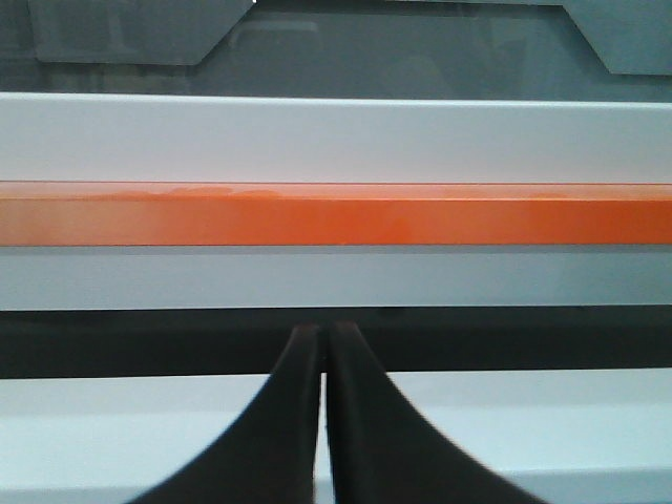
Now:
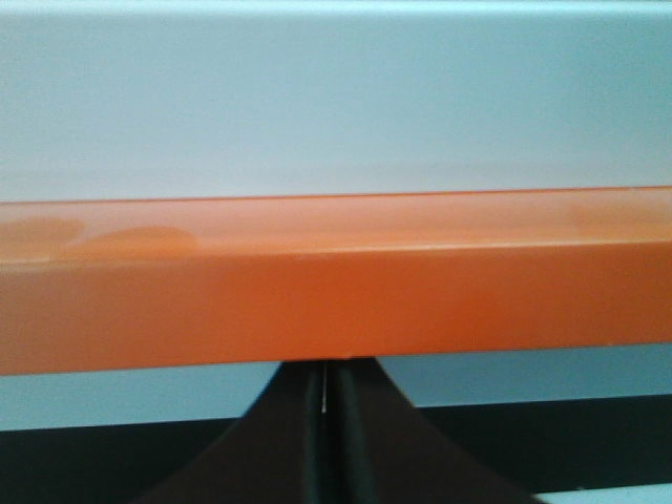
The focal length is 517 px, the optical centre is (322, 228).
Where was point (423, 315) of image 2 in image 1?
[384, 215]
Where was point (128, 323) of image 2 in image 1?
[262, 213]
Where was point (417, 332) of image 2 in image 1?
[382, 223]
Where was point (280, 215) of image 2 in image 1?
[323, 180]
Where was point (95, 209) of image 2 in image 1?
[238, 177]
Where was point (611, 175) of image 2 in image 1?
[481, 171]
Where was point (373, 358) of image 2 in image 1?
on the gripper
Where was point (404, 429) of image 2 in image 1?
on the gripper
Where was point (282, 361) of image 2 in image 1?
on the gripper
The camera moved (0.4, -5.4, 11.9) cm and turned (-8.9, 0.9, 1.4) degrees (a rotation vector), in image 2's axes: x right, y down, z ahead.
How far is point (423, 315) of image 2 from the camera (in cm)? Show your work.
Same point in image 1: (384, 215)
Lens distortion: small
Corrected for the turn = (384, 215) rotated by (8.9, -0.9, -1.4) degrees = (375, 132)
Parallax in y = 132 - 315 = -183 px
Pixels from centre = 132 - 228 = -96 px
Depth = (focal length * move down - pixels from centre * move ahead) / parallax = (517 * (-5.4) - (-96) * 11.9) / (-183) = (-2791.8 - (-1142.4)) / (-183) = -1649.4 / (-183) = 9.0 cm
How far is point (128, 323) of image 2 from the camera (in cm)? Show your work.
Same point in image 1: (262, 213)
Lens distortion: small
Corrected for the turn = (262, 213) rotated by (8.9, -0.9, -1.4) degrees = (251, 133)
Parallax in y = 133 - 323 = -190 px
Pixels from centre = 133 - 228 = -95 px
Depth = (focal length * move down - pixels from centre * move ahead) / parallax = (517 * (-5.4) - (-95) * 11.9) / (-190) = (-2791.8 - (-1130.5)) / (-190) = -1661.3 / (-190) = 8.7 cm
